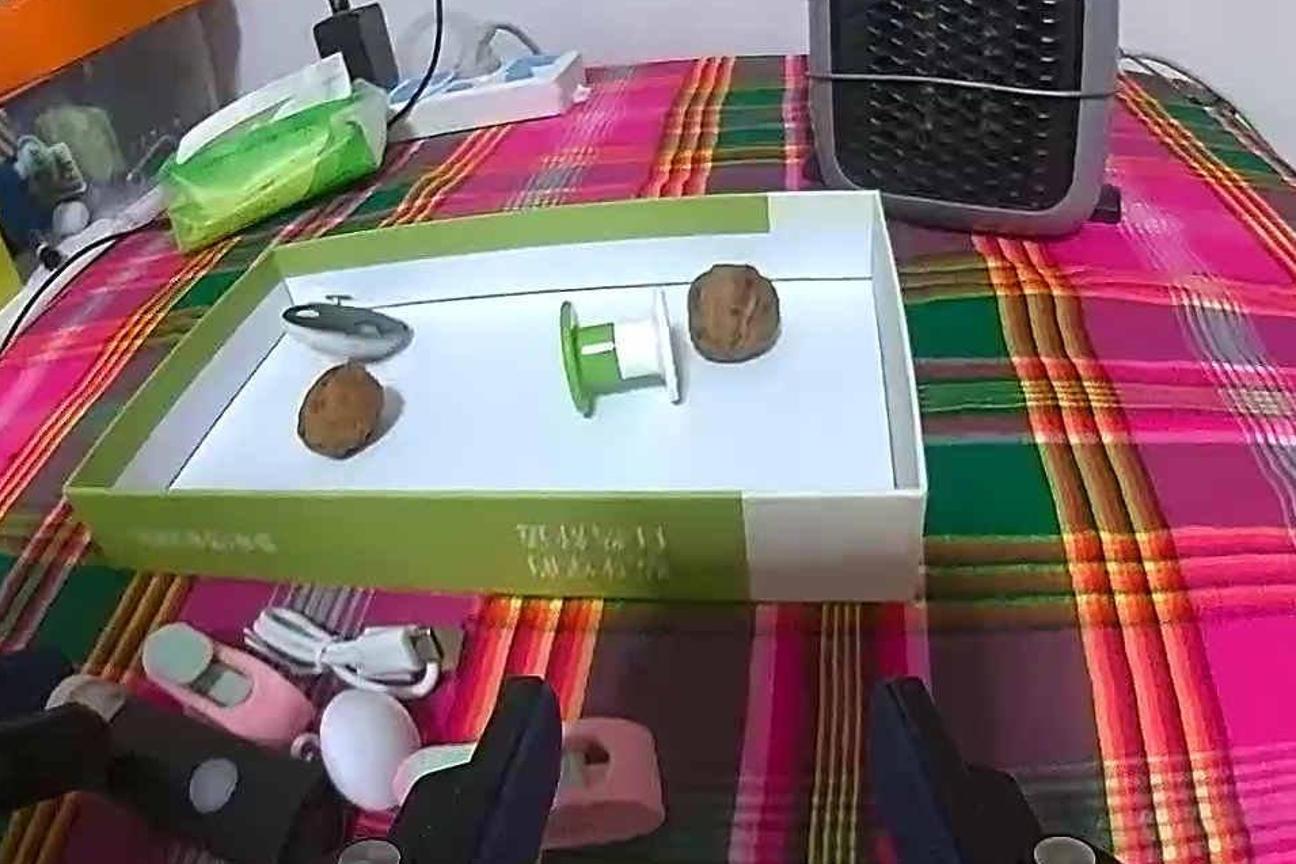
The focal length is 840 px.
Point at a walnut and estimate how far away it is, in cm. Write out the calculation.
Location: (730, 303)
Endpoints: (734, 265), (734, 361)
Apparent span = 361 - 265 = 96 px
Physical span ≈ 2.9 cm
Distance = focal length × physical span / apparent span = 840 × 2.9 / 96 = 25.4 cm
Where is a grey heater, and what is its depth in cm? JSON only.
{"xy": [965, 22], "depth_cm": 24.9}
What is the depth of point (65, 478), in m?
0.264
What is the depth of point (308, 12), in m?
0.575
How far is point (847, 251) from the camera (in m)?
0.278
